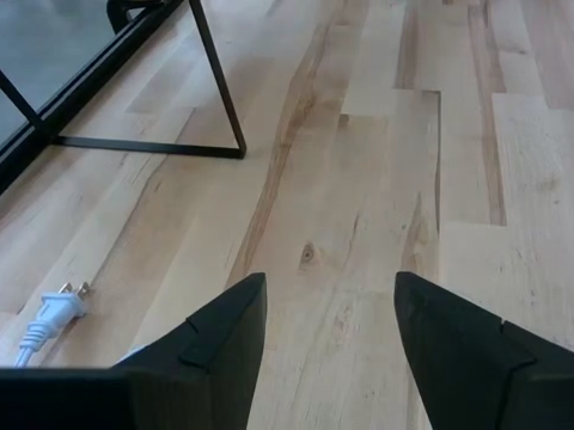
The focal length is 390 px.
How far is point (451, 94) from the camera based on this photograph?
1.148 ft

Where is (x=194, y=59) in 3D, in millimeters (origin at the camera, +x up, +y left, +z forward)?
(180, 107, 451)

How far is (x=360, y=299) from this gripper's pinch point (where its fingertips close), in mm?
132

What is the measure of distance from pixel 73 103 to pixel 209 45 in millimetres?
225

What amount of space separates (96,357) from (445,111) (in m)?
0.325

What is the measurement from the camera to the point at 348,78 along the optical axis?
1.271 feet

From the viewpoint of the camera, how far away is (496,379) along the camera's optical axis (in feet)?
0.200

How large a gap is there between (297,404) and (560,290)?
16.5 cm

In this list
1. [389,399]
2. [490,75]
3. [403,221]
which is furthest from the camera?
[490,75]

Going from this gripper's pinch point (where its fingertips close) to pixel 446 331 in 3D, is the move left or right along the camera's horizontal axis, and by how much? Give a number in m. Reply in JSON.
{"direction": "right", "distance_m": 0.019}

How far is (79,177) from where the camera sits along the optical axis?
1.114 ft

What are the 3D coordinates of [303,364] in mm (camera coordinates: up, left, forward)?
(-83, -9, 213)

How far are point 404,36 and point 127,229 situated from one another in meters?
0.353

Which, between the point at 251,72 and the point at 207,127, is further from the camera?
the point at 251,72

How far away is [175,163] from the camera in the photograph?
1.106 feet

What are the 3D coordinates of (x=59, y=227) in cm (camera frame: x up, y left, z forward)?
(-1.0, 17.7, 30.4)

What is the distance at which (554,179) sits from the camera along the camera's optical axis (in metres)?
0.273

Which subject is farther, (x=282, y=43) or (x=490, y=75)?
(x=282, y=43)

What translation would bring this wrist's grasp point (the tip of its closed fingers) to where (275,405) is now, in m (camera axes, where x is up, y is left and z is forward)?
(-0.080, 0.019, 0.092)

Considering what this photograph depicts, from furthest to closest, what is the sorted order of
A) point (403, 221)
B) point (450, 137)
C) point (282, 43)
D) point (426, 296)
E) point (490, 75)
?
point (282, 43), point (490, 75), point (450, 137), point (403, 221), point (426, 296)

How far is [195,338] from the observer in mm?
67

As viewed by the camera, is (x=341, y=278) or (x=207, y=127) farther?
(x=207, y=127)

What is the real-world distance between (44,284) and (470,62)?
1.371 ft

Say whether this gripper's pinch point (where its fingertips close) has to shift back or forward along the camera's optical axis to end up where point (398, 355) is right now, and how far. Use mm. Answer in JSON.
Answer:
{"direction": "forward", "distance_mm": 100}

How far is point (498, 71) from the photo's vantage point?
1.198 feet

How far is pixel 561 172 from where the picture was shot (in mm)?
276

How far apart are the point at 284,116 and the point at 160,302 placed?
7.87 inches
